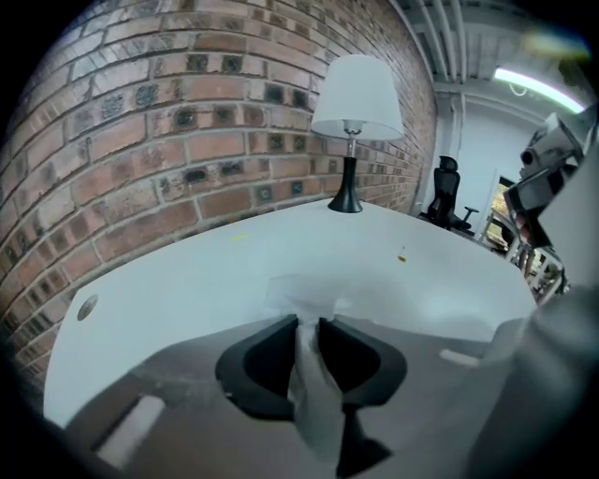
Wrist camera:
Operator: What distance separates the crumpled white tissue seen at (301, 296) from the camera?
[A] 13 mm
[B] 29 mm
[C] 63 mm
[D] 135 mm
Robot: [D] 135 mm
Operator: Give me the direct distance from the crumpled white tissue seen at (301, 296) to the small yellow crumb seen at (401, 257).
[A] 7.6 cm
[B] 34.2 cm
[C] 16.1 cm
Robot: [C] 16.1 cm
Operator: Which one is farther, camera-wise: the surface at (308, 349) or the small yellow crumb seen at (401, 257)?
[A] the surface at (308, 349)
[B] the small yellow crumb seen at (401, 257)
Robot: [B] the small yellow crumb seen at (401, 257)
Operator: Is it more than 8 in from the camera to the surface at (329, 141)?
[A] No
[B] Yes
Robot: [B] Yes
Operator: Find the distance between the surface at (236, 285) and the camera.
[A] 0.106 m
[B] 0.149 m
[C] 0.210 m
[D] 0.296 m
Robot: [B] 0.149 m
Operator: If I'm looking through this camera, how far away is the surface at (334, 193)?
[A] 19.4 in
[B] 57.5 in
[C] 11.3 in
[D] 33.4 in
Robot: [A] 19.4 in
